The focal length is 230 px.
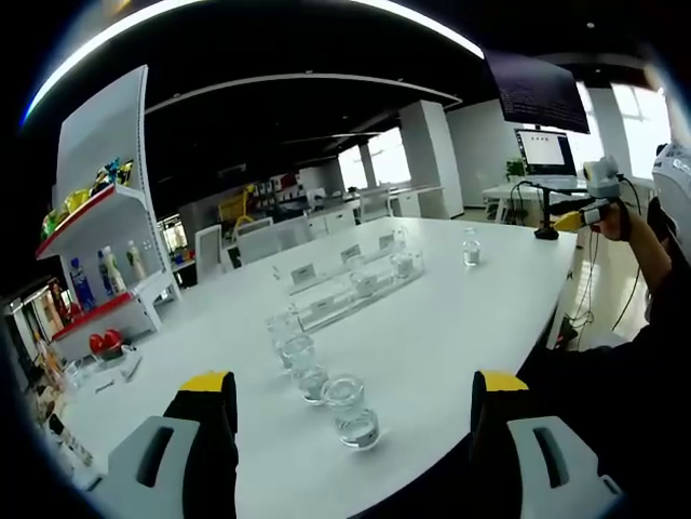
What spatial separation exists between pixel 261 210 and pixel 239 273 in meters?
4.60

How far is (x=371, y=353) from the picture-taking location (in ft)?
1.12

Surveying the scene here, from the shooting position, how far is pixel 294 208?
5.38 m

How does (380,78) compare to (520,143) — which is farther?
(380,78)

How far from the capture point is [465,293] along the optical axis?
42.9cm

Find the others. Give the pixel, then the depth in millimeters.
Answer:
[284,328], 322 millimeters

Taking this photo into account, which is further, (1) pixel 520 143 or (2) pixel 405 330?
(1) pixel 520 143

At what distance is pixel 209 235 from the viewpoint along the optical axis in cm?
139.6

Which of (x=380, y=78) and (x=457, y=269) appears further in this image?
(x=380, y=78)

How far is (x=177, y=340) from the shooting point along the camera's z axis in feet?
1.58

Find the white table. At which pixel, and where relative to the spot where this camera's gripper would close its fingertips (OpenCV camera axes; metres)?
(452, 324), offset (0.172, 0.051, 0.225)

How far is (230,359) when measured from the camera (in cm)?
38.2

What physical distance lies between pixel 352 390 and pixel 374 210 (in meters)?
2.96

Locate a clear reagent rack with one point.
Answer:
(343,293)

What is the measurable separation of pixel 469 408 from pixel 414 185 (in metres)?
4.99

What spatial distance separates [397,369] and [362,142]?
6007 mm

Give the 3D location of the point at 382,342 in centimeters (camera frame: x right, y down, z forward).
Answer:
(5.0, 12.7, 35.9)

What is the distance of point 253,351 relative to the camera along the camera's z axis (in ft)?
1.31

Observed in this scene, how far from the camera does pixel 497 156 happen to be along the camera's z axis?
3.85 meters

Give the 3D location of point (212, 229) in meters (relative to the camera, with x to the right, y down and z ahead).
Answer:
(-1.020, -0.252, 1.428)
